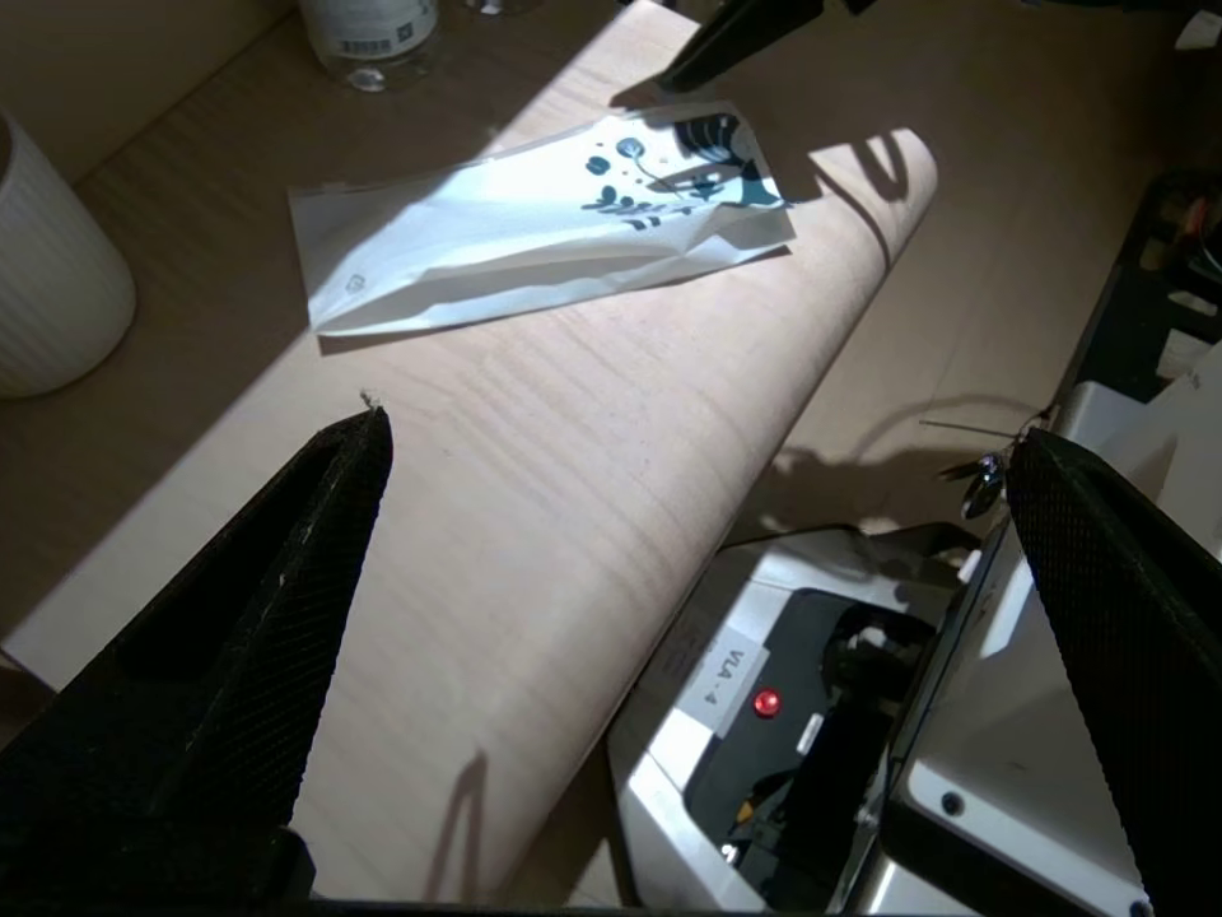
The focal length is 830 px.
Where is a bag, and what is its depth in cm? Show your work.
Pixel: (546, 223)
Edge pixels: (303, 269), (769, 171)
Span in the image = sqrt((769 - 303)^2 + (269 - 171)^2) = 476 px
Actual span ≈ 24.5 cm
Depth = focal length * actual span / span in the image = 830 * 24.5 / 476 = 42.7 cm
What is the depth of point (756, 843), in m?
0.81
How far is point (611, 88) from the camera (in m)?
0.46
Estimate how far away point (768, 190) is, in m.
0.44
